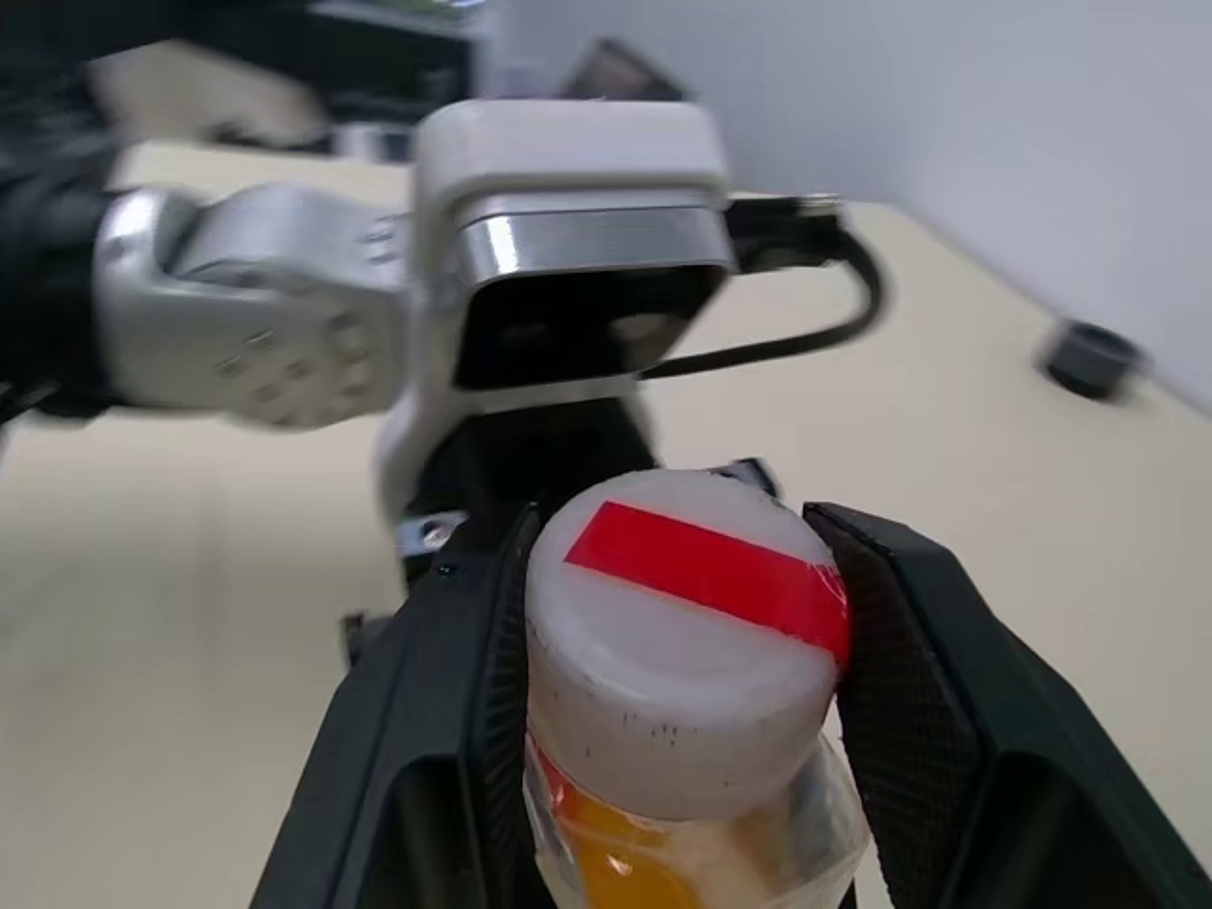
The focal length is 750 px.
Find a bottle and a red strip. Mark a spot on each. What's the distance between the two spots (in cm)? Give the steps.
Bottle: at (688, 620), depth ≈ 8.3 cm
Red strip: at (760, 586), depth ≈ 8.6 cm
Difference across the image ≈ 0.9 cm
Depth difference = 8.6 - 8.3 = 0.3 cm
Distance = sqrt(difference across the image^2 + depth difference^2) = sqrt(0.9^2 + 0.3^2) = 0.9 cm
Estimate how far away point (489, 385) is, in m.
0.147
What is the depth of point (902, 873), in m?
0.073
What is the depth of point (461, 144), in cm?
11.1
